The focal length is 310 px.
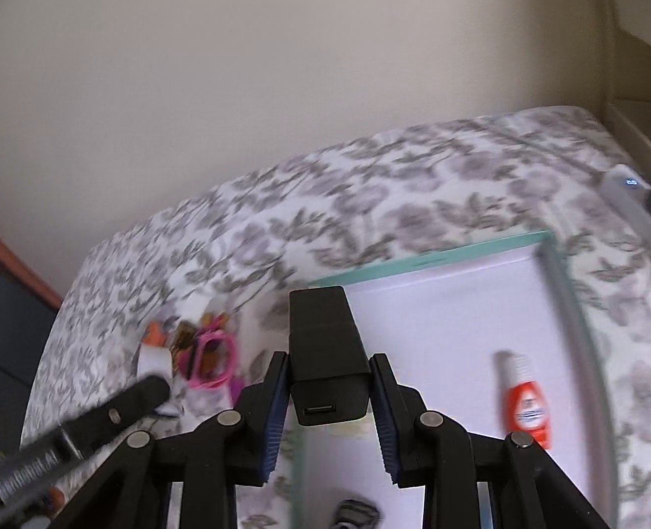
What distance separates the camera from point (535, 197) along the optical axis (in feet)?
0.898

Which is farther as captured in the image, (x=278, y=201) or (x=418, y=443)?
(x=278, y=201)

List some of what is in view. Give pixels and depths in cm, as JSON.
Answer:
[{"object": "red-and-white tube", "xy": [523, 403], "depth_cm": 15.8}]

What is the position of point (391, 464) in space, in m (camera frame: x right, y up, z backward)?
(0.018, -0.054, -0.069)

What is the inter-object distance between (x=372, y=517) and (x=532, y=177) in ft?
1.218

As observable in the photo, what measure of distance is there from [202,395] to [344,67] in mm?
472

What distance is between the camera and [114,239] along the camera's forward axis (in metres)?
0.685

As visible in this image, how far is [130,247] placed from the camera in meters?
0.596

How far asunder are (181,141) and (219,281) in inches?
12.54

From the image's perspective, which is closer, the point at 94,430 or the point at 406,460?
the point at 406,460

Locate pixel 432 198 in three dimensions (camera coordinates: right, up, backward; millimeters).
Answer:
(121, 76, -329)

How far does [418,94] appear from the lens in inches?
15.78

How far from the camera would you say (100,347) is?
425mm

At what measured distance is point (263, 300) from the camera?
0.335 m

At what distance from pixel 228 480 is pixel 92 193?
2.794 feet

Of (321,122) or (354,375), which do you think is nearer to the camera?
(354,375)

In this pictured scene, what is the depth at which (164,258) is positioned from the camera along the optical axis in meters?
0.490

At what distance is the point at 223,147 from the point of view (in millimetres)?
511
